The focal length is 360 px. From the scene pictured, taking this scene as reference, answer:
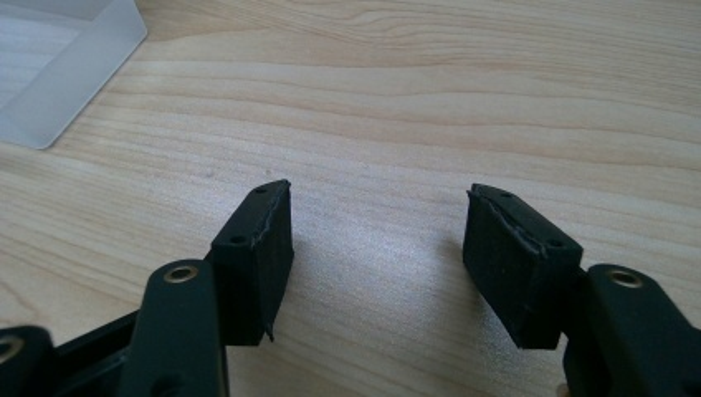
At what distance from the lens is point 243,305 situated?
0.070 meters

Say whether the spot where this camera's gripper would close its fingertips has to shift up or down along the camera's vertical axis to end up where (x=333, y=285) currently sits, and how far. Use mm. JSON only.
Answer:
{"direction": "down", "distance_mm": 19}

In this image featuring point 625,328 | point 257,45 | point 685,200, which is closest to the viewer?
point 625,328

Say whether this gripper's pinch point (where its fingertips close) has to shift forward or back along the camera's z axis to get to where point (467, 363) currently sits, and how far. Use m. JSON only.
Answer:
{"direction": "back", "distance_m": 0.018}

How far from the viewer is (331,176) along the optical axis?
0.122 m

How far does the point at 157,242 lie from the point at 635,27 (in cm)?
21.9

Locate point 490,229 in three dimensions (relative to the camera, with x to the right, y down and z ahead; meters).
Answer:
(0.031, 0.007, 0.080)

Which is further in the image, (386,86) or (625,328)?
(386,86)

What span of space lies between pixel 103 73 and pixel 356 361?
0.142 m

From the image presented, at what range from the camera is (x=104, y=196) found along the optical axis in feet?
0.384

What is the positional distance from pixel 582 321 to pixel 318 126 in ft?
0.328

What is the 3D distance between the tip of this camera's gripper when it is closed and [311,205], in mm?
22

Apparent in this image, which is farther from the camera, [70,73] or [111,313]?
[70,73]

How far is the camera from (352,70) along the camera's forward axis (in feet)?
0.485

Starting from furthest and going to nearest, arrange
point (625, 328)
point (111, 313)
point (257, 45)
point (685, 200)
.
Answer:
point (257, 45) → point (685, 200) → point (111, 313) → point (625, 328)

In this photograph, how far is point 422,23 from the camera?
0.163m

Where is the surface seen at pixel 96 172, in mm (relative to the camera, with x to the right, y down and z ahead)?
(-86, -9, 122)

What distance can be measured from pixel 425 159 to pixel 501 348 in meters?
0.063

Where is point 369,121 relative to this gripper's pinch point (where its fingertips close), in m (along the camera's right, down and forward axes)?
(-0.002, -0.035, 0.022)

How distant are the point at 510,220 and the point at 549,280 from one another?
14 mm

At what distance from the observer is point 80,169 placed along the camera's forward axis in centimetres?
12.2

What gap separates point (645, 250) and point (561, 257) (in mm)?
72

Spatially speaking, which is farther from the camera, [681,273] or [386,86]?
[386,86]

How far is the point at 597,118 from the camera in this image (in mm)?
137

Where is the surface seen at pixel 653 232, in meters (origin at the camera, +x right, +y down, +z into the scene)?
(0.097, 0.011, 0.114)

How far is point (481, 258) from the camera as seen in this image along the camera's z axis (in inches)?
3.30

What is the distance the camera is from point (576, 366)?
64 millimetres
